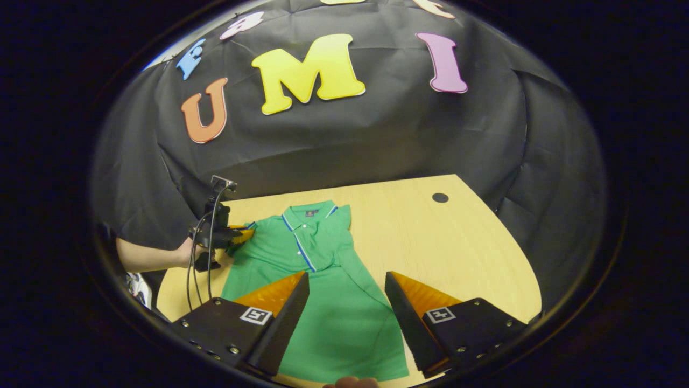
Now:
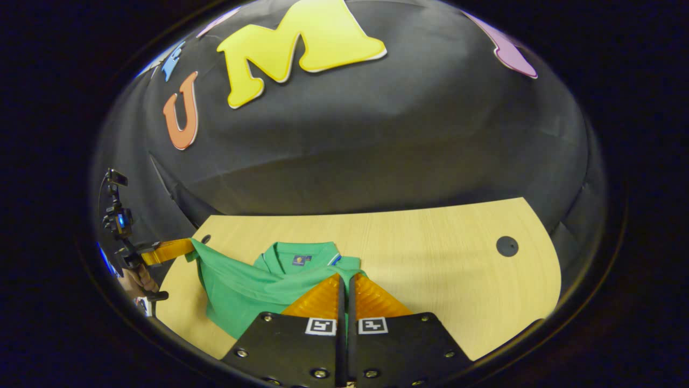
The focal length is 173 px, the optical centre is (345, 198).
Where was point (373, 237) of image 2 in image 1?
[356, 196]
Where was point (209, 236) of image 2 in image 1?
hidden
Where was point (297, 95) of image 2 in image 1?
[313, 111]
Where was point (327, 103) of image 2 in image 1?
[330, 118]
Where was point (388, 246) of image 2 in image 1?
[365, 199]
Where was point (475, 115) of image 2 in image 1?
[411, 124]
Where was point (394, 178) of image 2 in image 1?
[366, 161]
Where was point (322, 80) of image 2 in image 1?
[329, 104]
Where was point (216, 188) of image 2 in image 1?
[233, 174]
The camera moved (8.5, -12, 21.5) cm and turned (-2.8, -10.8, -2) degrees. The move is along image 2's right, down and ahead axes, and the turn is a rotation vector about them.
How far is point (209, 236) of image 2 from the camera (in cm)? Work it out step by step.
Match in image 1: hidden, so can't triangulate
Estimated depth ≈ 44.9 cm
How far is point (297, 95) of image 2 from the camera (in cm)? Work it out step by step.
Match in image 1: (313, 111)
Lens distortion: too large to triangulate
Estimated depth ≈ 24.1 cm
